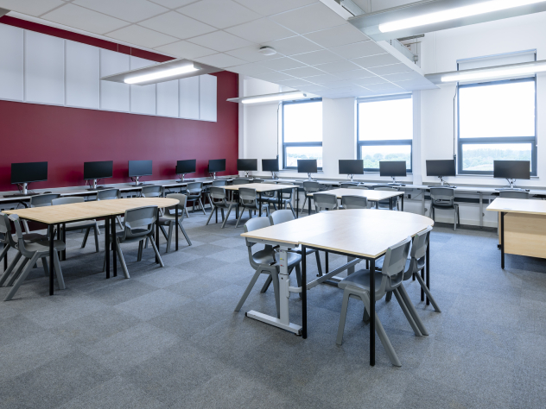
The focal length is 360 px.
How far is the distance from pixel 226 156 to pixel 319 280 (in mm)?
7263

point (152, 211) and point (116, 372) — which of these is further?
point (152, 211)

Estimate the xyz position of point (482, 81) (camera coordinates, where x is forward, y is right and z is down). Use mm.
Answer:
(6711, 3804, -2240)

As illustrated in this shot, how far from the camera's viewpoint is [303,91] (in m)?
7.33

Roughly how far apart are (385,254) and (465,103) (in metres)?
5.98

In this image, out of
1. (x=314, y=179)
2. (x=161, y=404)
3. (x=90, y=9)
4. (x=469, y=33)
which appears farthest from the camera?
(x=314, y=179)

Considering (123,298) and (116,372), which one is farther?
(123,298)

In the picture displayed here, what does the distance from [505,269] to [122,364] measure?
13.2ft

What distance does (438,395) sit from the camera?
75.3 inches

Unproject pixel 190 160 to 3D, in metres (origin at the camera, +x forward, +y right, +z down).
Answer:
(8.26, -1.90, -1.02)

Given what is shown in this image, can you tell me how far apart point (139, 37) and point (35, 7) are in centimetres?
105

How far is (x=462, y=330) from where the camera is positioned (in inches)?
104

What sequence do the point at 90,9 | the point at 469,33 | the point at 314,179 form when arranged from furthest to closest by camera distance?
the point at 314,179
the point at 469,33
the point at 90,9

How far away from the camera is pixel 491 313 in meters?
2.93

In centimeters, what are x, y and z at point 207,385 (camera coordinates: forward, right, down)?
(198, -36, 99)

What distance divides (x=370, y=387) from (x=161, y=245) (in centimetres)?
392

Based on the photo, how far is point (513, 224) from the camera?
4.11 m

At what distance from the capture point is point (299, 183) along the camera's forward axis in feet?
26.5

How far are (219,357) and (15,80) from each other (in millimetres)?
5675

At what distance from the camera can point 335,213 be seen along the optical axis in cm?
388

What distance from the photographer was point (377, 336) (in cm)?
247

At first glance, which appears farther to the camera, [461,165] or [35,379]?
[461,165]

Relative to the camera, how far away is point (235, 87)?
9.66 metres
